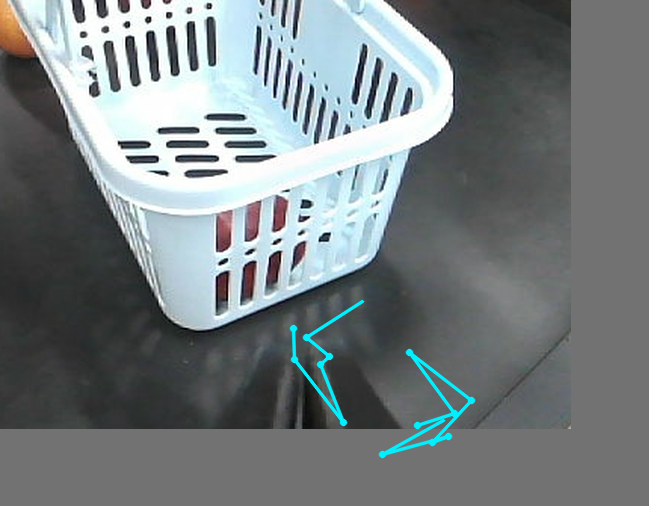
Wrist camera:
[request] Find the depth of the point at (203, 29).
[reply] about 585 mm
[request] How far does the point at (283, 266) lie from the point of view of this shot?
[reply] about 441 mm
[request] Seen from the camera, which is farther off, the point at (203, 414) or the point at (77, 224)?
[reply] the point at (77, 224)
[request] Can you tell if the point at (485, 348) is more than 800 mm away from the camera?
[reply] no
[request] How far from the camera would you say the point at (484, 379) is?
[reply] about 446 mm
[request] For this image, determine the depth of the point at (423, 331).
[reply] about 469 mm
